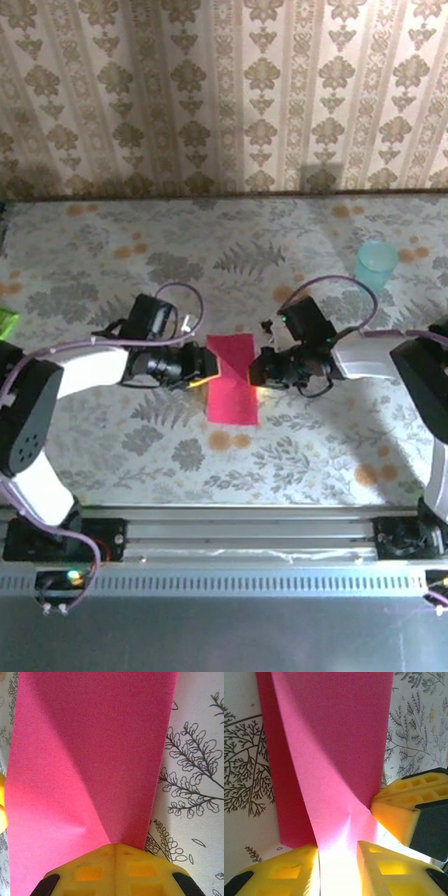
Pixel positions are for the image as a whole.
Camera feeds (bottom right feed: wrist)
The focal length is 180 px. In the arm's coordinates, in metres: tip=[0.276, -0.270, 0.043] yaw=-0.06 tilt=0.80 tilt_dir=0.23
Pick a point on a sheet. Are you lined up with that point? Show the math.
Sheet: at (334, 742)
Where the gripper would land if lowered vertically: (309, 833)
Error right in the image ≈ 0.019 m
Error up in the image ≈ 0.054 m
Image right, in the arm's axes = (cos(yaw), sin(yaw)) = (cos(-0.06), sin(-0.06)) = (0.998, -0.060)
Image up, in the arm's axes = (-sin(yaw), cos(yaw)) = (0.060, 0.998)
Move = error right × image right + error up × image up = 0.019 × (0.998, -0.060) + 0.054 × (0.060, 0.998) = (0.022, 0.053) m
New position = tip + move = (0.276, -0.270) + (0.022, 0.053) = (0.298, -0.217) m
Distance to move = √(0.022² + 0.053²) = 0.057 m
Lined up (within 0.02 m)? 0.057 ≥ 0.02, so no
